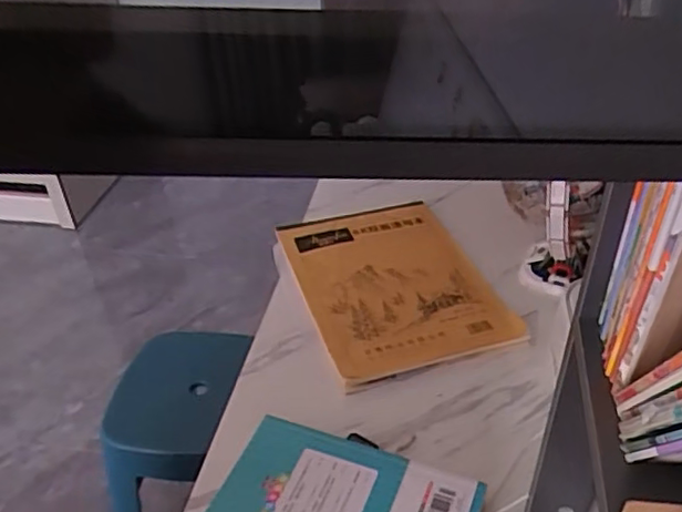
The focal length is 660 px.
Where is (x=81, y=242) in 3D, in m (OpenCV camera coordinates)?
(-0.931, -0.046, 2.510)

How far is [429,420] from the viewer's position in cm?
76.3

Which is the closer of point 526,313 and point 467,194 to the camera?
point 526,313

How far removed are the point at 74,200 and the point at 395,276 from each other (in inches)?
71.90

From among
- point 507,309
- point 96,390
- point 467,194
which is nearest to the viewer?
point 507,309

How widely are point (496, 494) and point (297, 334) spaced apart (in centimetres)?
34.2

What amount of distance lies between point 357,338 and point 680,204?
0.587 metres

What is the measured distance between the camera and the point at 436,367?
0.831 meters

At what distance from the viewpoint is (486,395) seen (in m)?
0.796

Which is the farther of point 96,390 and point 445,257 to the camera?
point 96,390

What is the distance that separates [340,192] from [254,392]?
0.422 meters

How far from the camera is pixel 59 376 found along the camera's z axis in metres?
2.069

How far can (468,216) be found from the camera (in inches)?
48.04

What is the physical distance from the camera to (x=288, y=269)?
101.7cm

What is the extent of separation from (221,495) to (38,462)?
1241 mm

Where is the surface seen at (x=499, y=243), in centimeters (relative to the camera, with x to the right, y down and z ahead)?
(30.7, -2.5, 125.1)

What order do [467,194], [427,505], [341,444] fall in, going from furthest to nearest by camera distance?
[467,194] → [341,444] → [427,505]

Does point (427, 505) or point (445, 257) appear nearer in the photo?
point (427, 505)

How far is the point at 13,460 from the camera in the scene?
1.730 meters

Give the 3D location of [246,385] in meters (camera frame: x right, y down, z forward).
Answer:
(-0.119, 0.164, 0.847)

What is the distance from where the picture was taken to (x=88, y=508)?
157.9 centimetres

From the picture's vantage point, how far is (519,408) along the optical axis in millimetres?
782

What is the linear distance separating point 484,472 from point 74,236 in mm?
2152
